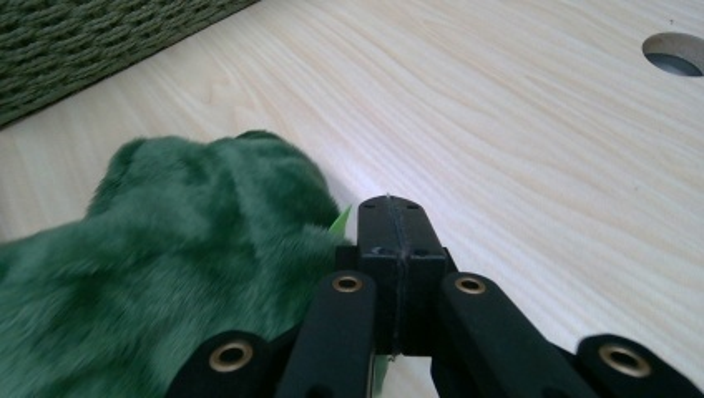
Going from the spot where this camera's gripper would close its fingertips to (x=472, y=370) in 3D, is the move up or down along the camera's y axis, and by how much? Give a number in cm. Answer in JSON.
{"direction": "down", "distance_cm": 1.9}

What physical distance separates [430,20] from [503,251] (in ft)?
0.688

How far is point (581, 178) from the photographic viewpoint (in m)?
0.212

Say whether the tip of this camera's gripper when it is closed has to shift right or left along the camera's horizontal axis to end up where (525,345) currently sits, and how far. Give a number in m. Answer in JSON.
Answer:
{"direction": "right", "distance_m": 0.017}

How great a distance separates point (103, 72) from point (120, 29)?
0.038 meters

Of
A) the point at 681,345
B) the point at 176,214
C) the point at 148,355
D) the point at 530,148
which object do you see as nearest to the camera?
the point at 148,355

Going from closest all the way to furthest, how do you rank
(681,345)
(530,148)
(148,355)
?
(148,355), (681,345), (530,148)

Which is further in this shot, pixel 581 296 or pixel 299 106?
pixel 299 106

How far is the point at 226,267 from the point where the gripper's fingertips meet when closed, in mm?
57

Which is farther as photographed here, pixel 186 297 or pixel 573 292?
pixel 573 292

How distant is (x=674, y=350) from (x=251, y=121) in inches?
10.54

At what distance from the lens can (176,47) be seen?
1.030ft

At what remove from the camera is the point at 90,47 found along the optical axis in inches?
10.92

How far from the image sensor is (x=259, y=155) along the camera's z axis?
6.23 inches

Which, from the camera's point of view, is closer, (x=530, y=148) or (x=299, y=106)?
(x=530, y=148)

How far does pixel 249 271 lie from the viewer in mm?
127

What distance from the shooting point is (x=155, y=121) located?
0.268 metres

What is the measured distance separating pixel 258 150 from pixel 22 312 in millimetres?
96

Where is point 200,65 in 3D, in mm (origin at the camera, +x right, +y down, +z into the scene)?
(-126, -111, 298)

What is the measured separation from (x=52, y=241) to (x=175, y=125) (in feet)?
0.557

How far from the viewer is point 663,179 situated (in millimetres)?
206

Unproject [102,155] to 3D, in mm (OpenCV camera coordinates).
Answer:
(-178, -31, 256)

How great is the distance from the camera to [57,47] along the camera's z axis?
264 mm

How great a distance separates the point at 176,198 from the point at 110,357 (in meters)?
0.058

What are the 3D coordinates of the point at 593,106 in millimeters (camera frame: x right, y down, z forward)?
(161, -61, 239)

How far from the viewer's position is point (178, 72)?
29.6cm

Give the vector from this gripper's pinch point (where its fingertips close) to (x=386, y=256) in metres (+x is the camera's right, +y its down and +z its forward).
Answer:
(-0.001, 0.006, -0.033)
